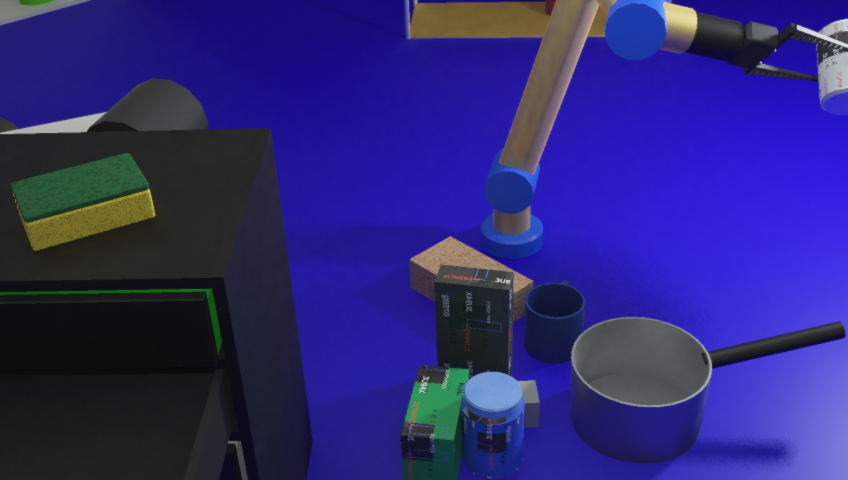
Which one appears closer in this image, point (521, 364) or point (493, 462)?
point (493, 462)

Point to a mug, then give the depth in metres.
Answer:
(553, 331), 1.359 metres

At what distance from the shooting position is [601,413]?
1.211m

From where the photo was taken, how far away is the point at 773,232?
1.639 meters

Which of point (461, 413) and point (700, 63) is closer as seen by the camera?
point (461, 413)

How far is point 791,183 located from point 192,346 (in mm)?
1253

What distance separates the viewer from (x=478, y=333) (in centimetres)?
128.4

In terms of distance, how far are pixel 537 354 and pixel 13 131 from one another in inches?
28.63

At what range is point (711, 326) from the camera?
56.88 inches

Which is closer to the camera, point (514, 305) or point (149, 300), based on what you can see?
point (149, 300)

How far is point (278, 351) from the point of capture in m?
1.059

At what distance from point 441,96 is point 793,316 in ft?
2.995

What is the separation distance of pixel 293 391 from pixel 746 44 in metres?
0.727

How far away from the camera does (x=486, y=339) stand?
1.286 meters

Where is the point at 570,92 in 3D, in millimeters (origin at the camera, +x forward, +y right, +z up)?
(2100, 304, 306)

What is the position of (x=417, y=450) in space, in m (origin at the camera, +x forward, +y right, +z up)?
(1.183, -0.008, -0.246)

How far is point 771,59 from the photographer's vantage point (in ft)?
7.221

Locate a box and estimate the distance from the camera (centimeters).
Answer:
[474, 319], 127.3 centimeters

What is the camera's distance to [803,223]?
5.440 feet
